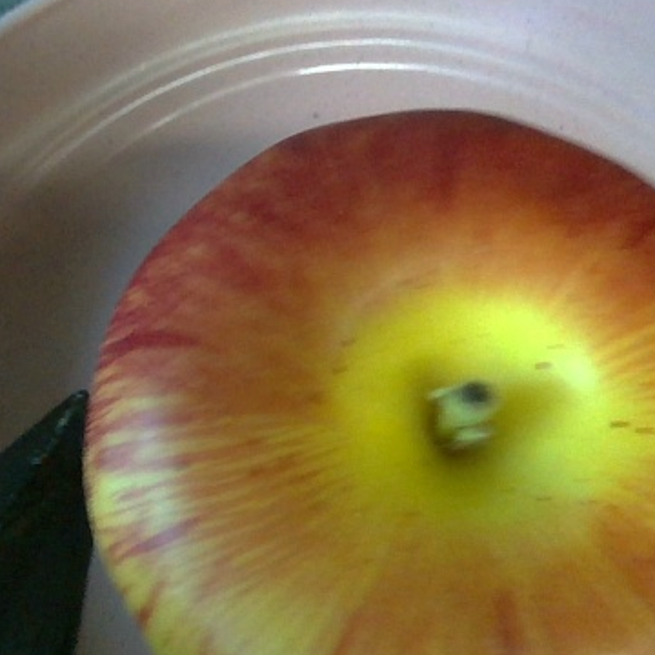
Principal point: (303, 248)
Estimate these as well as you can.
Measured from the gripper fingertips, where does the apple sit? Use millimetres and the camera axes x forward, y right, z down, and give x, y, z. (-39, 3, -8)
